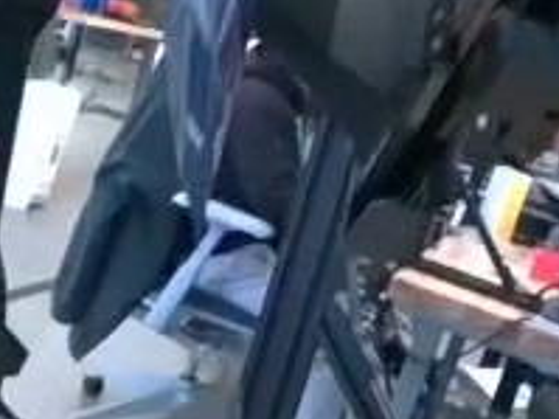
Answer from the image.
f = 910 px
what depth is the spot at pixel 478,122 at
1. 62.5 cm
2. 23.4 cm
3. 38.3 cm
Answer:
2. 23.4 cm
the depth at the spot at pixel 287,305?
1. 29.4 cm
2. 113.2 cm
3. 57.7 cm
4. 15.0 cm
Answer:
3. 57.7 cm
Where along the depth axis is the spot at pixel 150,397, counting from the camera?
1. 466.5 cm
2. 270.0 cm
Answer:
2. 270.0 cm
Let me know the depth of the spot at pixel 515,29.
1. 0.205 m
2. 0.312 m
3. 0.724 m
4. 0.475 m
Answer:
1. 0.205 m
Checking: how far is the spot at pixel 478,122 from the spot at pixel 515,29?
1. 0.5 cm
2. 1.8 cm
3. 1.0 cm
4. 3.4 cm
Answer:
4. 3.4 cm
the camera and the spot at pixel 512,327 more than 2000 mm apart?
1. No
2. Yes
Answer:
1. No
